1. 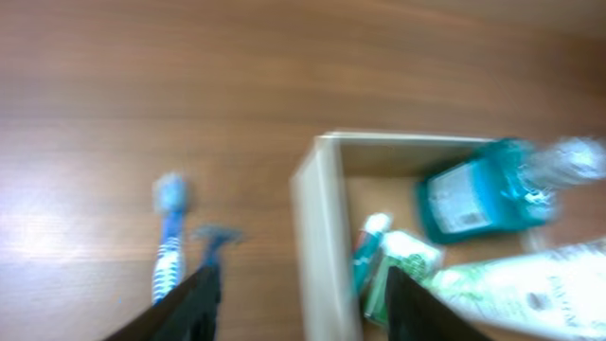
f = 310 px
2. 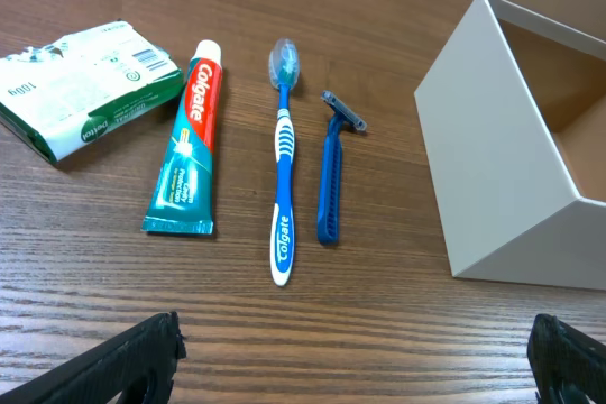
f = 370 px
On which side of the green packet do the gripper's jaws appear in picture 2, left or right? right
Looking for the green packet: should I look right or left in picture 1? right
